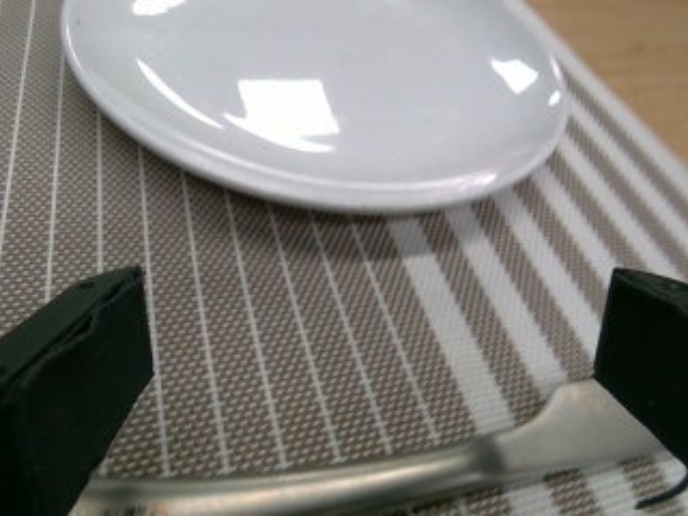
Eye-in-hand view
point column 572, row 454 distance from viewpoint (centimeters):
11.9
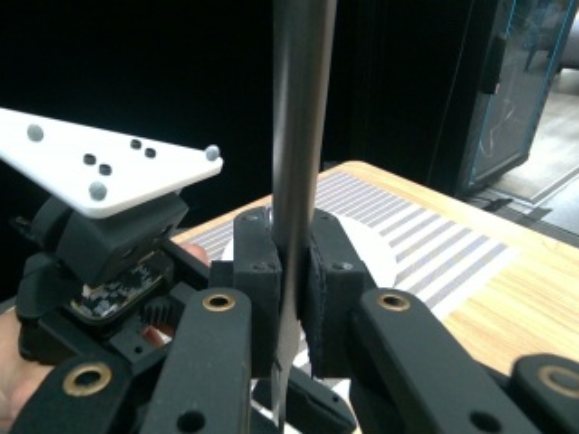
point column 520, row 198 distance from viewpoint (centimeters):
183.8
